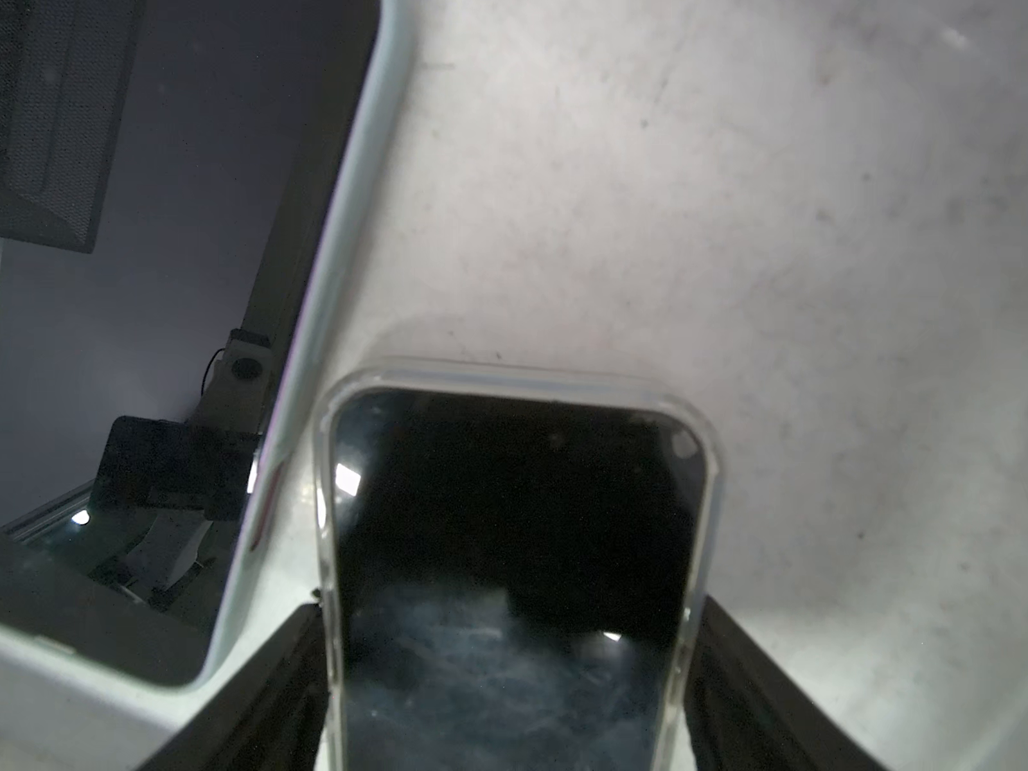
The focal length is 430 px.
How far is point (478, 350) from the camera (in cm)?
8.6
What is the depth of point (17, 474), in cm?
9.3
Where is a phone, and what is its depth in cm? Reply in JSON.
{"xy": [522, 493], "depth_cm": 7.8}
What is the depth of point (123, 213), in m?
0.080
